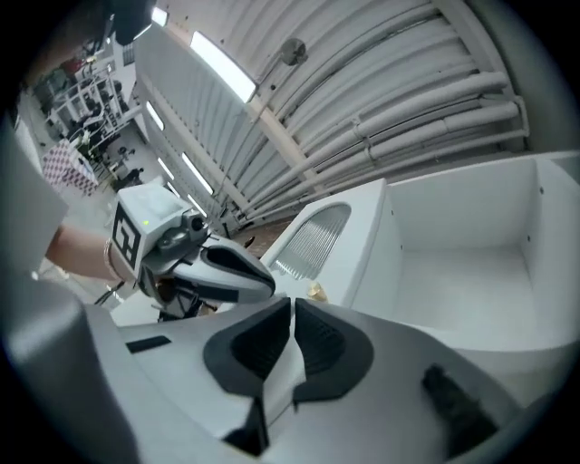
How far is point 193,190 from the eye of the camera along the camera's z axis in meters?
4.261

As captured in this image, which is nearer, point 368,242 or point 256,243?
point 368,242

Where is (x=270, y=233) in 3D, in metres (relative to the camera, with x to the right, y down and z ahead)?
(-0.269, 0.012, 1.727)

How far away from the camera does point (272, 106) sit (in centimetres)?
116.7

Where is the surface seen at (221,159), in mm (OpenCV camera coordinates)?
(-1418, -1488, 2408)

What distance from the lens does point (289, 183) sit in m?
1.468

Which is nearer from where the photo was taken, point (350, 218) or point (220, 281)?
point (220, 281)

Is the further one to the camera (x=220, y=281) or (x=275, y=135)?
(x=275, y=135)

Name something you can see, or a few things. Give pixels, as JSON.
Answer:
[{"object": "knob", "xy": [316, 291]}]

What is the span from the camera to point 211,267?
127 mm

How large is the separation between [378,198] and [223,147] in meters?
2.774

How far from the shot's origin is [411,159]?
610 millimetres

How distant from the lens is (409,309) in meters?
0.250

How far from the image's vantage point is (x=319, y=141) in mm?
1241

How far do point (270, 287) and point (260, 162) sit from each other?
2174 mm

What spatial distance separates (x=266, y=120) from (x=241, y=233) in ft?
8.043

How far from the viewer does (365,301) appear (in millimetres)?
175

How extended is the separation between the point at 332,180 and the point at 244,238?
1871mm
